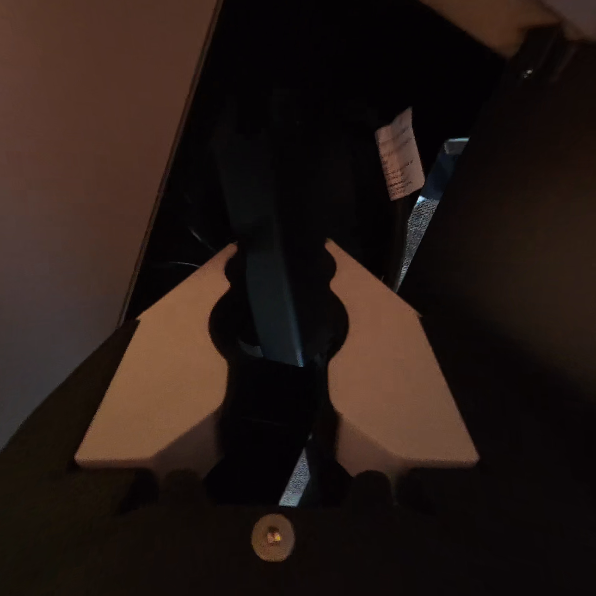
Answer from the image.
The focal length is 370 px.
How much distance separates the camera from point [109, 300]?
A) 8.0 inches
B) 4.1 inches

B

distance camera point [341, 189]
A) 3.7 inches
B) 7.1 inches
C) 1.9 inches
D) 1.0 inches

B

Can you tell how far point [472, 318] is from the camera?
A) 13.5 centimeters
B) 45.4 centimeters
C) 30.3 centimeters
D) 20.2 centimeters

A

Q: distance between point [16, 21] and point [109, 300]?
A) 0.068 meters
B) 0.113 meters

A

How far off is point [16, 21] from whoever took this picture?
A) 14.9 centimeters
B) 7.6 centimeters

B

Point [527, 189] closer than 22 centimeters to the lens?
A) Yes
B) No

A

